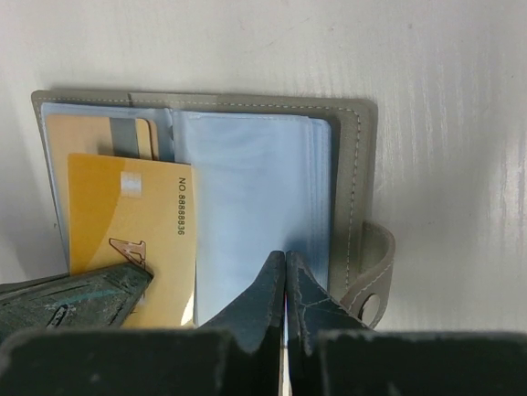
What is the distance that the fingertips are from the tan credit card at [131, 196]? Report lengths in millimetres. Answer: 67
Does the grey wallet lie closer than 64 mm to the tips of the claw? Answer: Yes.
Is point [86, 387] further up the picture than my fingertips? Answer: No.
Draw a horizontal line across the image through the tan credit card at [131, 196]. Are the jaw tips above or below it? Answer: Below.
